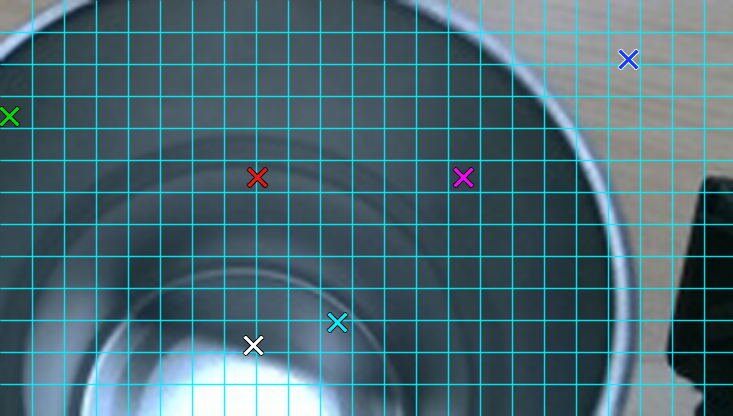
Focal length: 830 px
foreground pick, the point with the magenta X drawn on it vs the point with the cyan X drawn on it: The point with the magenta X drawn on it
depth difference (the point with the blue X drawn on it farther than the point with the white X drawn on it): 7.0 centimetres
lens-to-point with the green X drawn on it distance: 10.0 centimetres
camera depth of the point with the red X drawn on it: 13.0 centimetres
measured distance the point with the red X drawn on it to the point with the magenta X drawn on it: 3.3 centimetres
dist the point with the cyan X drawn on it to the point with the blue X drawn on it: 11.2 centimetres
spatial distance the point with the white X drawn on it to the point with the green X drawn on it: 6.2 centimetres
